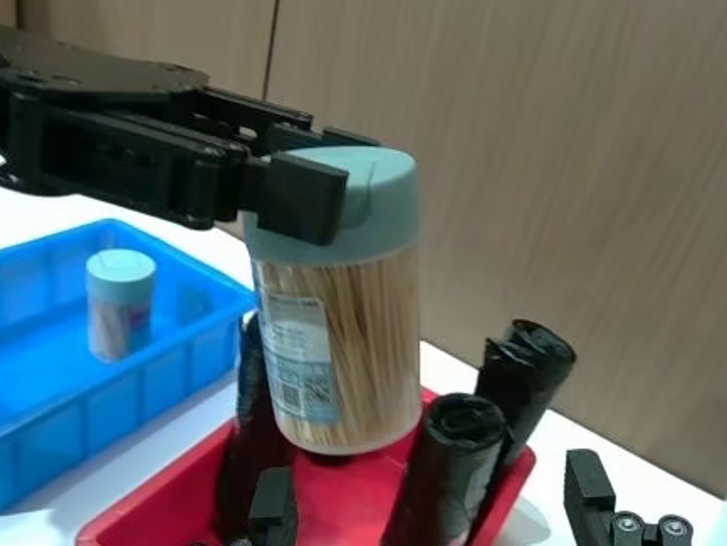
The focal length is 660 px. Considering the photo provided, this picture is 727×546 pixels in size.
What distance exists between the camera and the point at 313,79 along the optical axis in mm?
668

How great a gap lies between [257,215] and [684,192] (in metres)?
0.442

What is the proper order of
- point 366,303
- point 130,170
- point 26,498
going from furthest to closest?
point 26,498 → point 366,303 → point 130,170

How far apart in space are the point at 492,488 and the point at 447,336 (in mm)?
256

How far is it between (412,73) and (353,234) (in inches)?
18.56

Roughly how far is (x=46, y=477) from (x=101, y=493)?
0.035m

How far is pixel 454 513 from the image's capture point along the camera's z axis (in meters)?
0.331

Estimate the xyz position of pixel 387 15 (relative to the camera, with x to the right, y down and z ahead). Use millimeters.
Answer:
(22, -234, 601)

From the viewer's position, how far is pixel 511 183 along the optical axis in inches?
22.87

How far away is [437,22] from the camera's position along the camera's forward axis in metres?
0.575

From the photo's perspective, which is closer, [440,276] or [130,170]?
[130,170]

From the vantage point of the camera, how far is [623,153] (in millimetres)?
518

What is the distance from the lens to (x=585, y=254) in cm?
56.2

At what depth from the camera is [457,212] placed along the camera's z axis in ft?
2.036

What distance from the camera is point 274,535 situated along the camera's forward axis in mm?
145

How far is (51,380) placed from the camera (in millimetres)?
530

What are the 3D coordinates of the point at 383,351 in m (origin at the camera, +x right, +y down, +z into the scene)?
(0.006, 0.022, 0.186)

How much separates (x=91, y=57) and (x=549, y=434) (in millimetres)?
516

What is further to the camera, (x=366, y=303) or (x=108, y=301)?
(x=108, y=301)

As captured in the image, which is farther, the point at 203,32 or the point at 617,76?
the point at 203,32

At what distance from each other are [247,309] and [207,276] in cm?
5.1

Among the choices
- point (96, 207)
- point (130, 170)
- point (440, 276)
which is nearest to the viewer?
point (130, 170)

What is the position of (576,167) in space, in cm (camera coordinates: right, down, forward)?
(17.9, -8.9, 54.3)
